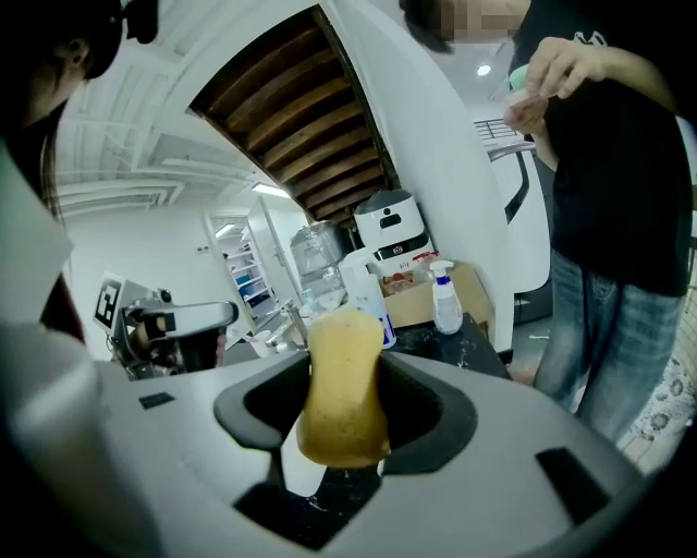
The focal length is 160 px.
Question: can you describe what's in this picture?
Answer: a gripper is holding a yellow sponge-like object in a white room, with bottles on a dark counter behind it and people standing on either side.

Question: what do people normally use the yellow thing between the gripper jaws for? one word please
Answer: cleaning

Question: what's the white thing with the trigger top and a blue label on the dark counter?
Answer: it's a spray bottle.

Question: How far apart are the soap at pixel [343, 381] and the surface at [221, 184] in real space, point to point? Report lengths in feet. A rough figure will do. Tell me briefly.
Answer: Roughly 10 ft.

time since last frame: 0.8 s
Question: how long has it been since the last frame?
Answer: it's been 0.8 s since the last frame.

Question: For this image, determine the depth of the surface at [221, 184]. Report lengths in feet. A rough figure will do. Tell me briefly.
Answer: Somewhere near 7 ft.

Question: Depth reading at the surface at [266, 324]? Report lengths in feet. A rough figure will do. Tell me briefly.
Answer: The surface at [266, 324] sits about 9 ft away.

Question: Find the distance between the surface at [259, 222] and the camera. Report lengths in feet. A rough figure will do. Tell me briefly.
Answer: Estimated at 8 ft.

